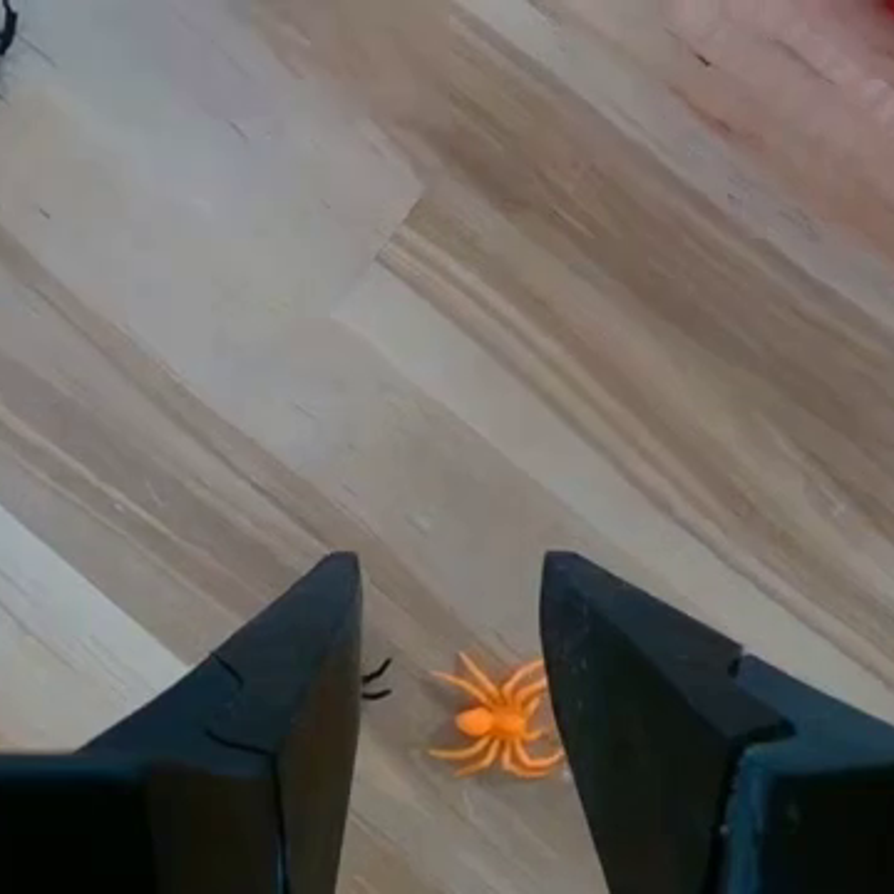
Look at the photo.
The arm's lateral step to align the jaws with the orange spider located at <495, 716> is 1.5 centimetres right.
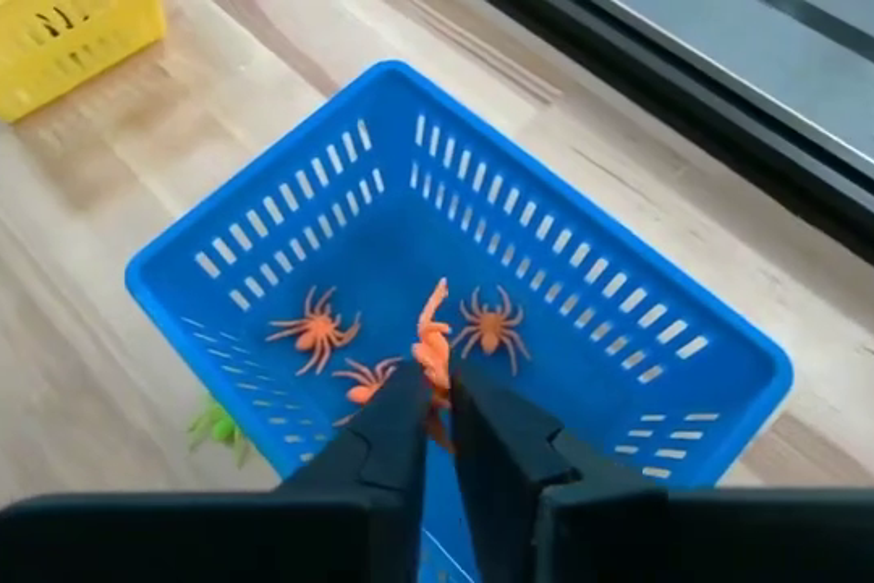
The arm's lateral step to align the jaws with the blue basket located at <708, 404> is 7.8 centimetres right.
